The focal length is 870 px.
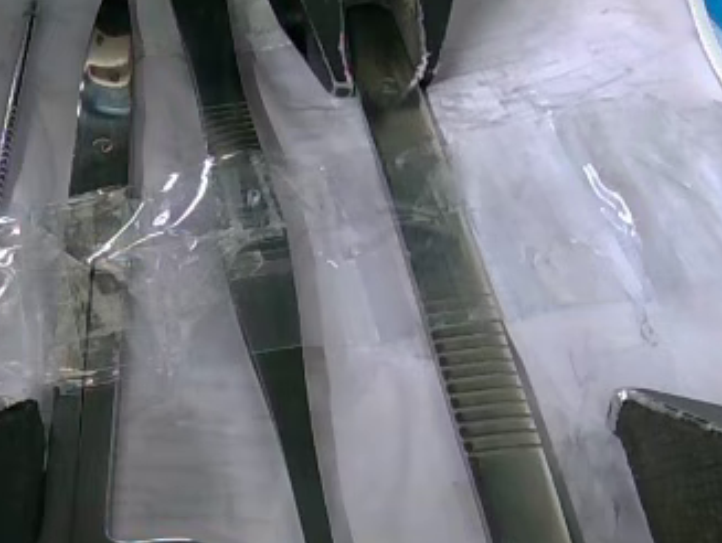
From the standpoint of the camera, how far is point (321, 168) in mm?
126

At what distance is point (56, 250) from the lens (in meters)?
0.115

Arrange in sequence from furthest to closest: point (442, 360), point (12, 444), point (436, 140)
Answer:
point (436, 140) > point (442, 360) > point (12, 444)

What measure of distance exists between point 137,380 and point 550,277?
0.054m

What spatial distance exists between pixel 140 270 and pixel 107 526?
0.118ft

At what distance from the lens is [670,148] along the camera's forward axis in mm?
129

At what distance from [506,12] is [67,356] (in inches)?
3.50

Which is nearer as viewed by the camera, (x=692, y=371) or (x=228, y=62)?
(x=692, y=371)

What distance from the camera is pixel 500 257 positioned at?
117 mm

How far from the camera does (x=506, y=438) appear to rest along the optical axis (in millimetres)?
101

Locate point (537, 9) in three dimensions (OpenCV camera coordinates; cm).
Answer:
(2.7, -4.1, 14.8)

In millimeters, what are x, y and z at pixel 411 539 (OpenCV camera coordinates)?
(6, 29, 93)

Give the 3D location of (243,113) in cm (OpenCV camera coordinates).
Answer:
(-1.8, -2.3, 13.2)

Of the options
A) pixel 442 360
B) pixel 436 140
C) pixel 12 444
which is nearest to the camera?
pixel 12 444

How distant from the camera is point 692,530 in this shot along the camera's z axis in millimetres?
89

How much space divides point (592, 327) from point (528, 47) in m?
0.052

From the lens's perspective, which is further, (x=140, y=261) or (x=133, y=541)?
(x=140, y=261)

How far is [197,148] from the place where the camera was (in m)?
0.127

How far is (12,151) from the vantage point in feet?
0.416

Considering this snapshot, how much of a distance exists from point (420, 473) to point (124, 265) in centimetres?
4.8

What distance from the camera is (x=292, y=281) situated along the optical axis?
0.113 m

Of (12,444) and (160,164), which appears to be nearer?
(12,444)

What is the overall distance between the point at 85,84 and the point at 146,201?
0.089 ft
